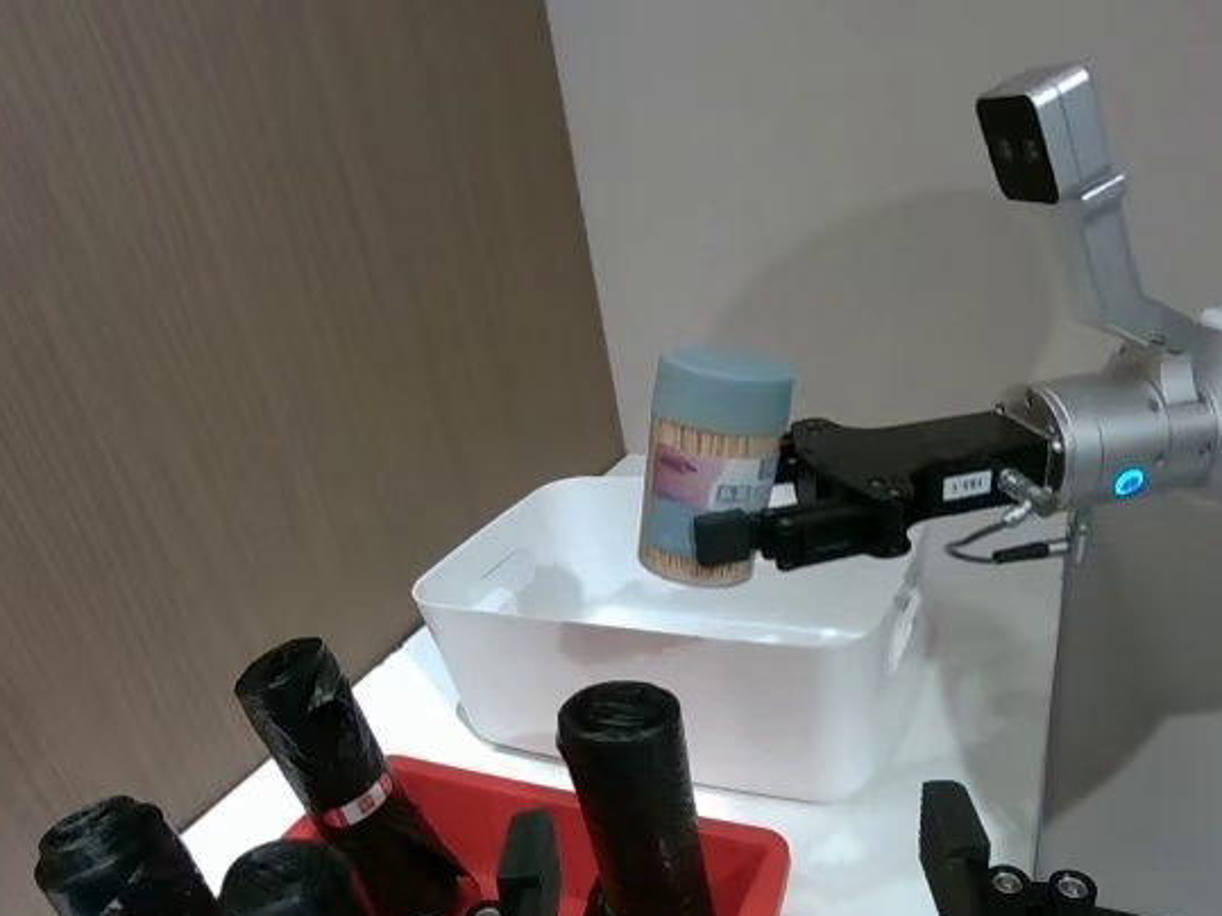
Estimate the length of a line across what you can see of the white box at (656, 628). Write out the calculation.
Real size ≈ 33.6 cm
Edge pixels: (416, 585), (918, 676)
Size in the image = √((918 − 416)² + (676 − 585)²) = 510 px
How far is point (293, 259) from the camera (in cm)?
61.3
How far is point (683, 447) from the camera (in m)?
0.320
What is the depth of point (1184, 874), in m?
1.079
